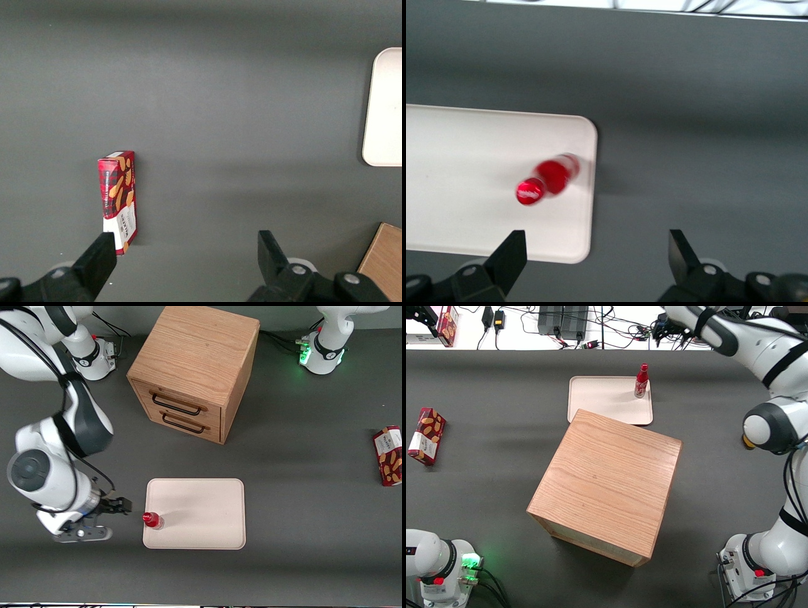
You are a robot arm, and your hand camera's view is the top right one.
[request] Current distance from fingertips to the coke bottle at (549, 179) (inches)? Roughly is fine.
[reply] 6 in
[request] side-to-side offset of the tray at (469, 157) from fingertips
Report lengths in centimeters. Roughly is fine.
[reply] left: 25 cm
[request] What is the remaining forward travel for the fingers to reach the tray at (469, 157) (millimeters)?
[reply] 289 mm
